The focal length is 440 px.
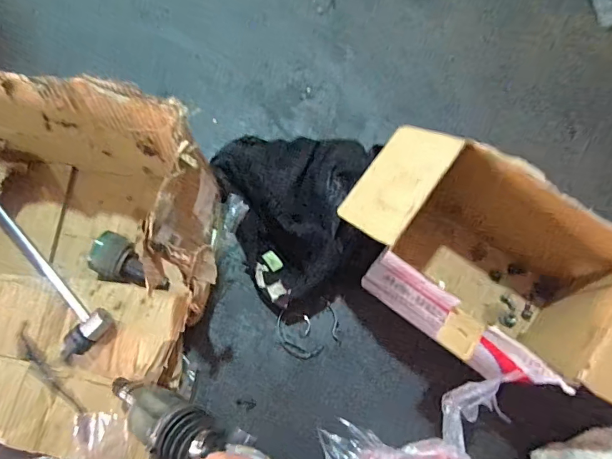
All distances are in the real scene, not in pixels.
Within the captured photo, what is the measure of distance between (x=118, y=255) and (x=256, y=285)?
0.235m

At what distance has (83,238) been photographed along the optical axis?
2.534 feet

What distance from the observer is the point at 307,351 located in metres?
0.725

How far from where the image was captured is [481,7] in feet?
3.302

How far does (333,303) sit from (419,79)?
0.476 meters

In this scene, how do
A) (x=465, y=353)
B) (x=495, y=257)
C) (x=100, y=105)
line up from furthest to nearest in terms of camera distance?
1. (x=495, y=257)
2. (x=100, y=105)
3. (x=465, y=353)

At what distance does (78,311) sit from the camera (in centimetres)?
67.2

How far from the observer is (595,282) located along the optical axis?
0.683 m

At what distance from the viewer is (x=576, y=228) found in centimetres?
64.7

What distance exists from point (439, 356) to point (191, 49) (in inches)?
29.76

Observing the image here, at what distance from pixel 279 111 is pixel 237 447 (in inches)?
24.25

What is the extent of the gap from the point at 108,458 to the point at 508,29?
3.627 ft

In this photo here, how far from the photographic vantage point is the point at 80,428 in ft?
2.080

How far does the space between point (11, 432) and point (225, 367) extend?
1.174ft

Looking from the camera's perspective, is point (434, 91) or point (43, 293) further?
point (434, 91)

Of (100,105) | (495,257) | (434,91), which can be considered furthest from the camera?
(434,91)

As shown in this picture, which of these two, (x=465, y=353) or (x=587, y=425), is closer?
(x=465, y=353)

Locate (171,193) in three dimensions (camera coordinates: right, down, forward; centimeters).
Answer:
(-17.4, -4.4, 55.5)

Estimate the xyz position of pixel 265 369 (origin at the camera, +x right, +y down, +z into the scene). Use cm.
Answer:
(-7.0, 23.8, 71.3)

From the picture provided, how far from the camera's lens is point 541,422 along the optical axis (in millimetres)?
717

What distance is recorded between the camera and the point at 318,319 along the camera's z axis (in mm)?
743

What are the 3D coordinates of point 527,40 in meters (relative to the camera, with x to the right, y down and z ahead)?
(0.441, -0.375, 1.014)

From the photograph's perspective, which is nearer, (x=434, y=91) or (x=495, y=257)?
(x=495, y=257)
